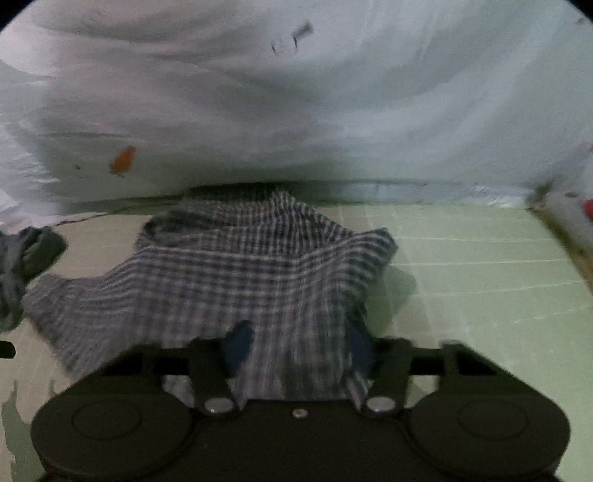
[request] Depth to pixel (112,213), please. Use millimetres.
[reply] Pixel (112,213) sits about 404 millimetres away.
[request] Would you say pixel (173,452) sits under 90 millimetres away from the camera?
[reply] yes
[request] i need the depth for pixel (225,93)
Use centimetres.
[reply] Roughly 23.8 centimetres.
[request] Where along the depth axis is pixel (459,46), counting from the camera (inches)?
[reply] Roughly 6.5 inches from the viewpoint.
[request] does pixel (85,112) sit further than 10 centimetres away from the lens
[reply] yes
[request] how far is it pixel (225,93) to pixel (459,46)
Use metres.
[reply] About 0.233 metres, straight-line.
